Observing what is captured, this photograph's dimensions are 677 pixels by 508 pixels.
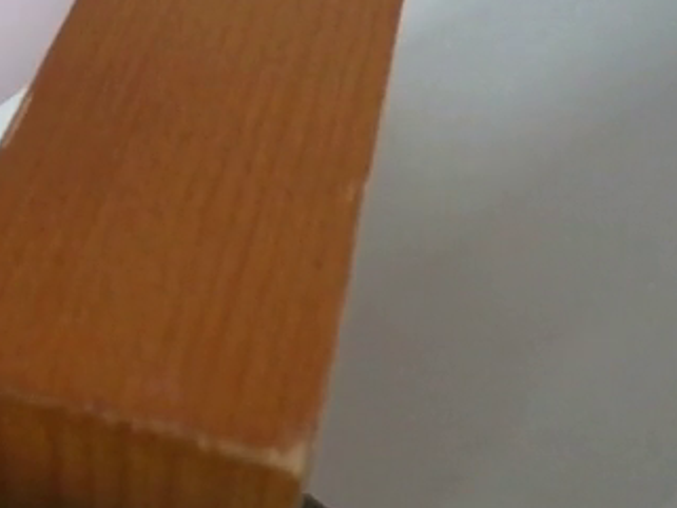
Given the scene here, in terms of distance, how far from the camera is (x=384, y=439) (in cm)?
39.7

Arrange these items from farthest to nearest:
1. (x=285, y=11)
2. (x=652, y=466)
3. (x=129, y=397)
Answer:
(x=652, y=466)
(x=285, y=11)
(x=129, y=397)

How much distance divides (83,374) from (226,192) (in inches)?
0.65

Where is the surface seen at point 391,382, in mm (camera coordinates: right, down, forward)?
(22, 58, 418)

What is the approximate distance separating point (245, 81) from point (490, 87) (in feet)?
1.630

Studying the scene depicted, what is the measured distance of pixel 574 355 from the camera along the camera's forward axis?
16.03 inches

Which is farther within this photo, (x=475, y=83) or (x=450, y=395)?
(x=475, y=83)

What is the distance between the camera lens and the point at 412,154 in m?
0.526

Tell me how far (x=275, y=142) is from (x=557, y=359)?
36.0 centimetres

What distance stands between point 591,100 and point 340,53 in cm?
47.0

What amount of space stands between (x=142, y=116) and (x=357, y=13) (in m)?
0.021

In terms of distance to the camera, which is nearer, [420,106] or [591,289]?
[591,289]

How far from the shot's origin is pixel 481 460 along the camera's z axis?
380 millimetres

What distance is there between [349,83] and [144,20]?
0.016m

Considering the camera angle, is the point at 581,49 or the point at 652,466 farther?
the point at 581,49

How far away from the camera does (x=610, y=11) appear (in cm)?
57.0

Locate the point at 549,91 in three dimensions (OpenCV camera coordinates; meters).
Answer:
(0.109, -0.087, 0.534)

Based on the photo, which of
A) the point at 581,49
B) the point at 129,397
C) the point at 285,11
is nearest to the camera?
the point at 129,397

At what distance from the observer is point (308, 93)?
0.068 metres

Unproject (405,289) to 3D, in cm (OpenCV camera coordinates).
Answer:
(3.0, 1.8, 45.5)

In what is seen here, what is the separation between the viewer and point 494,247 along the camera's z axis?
461 millimetres

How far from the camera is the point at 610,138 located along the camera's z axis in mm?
495

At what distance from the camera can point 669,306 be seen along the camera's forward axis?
1.359 ft
